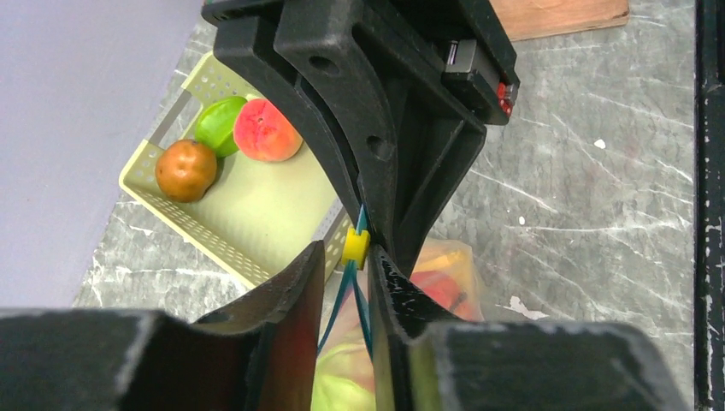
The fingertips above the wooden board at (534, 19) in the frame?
No
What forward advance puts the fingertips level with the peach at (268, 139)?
24.1 centimetres
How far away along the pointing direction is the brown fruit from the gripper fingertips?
24.2 centimetres
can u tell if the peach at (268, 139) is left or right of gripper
Left
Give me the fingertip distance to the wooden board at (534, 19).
40.5 centimetres
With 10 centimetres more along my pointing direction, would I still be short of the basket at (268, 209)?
Yes
